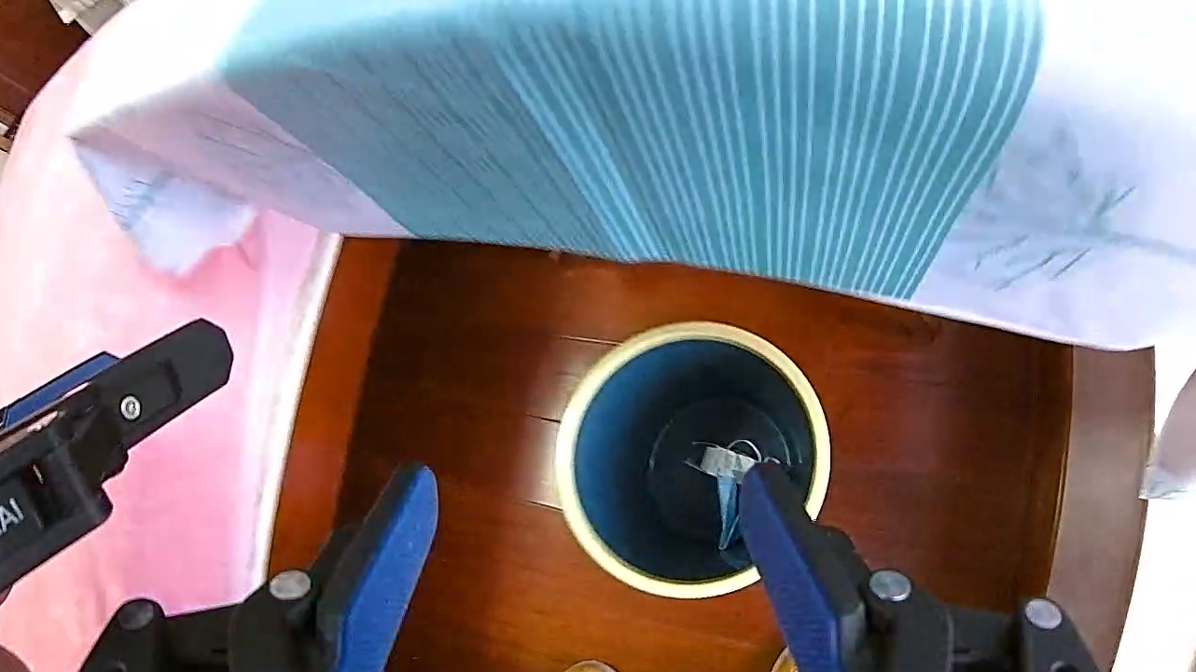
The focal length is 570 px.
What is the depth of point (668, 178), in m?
0.152
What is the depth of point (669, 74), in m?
0.110
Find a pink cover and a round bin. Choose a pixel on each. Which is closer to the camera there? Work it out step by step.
Pink cover: at (173, 501), depth ≈ 42.5 cm
Round bin: at (676, 392), depth ≈ 63.9 cm
Depths: 42.5 < 63.9
Closer: pink cover
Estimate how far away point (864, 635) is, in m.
0.066
